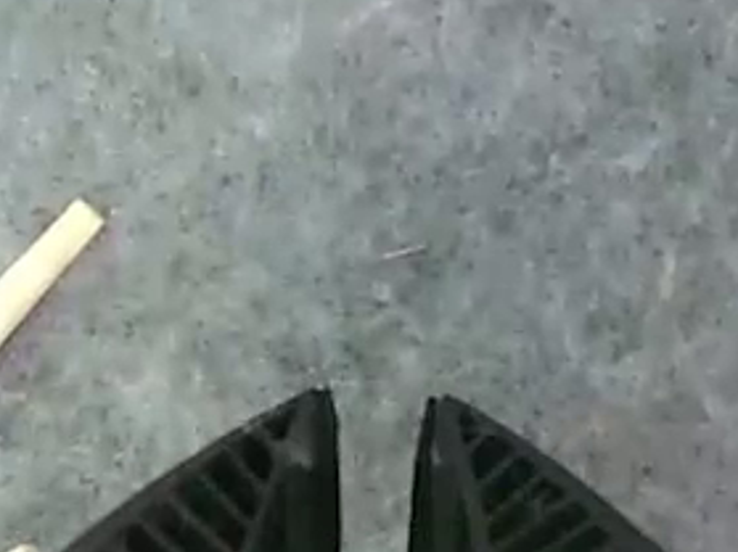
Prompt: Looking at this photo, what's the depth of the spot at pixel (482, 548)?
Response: 10.5 centimetres.

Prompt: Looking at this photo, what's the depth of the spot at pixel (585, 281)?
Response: 14.1 centimetres.

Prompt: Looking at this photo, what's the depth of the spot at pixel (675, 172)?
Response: 14.1 centimetres.

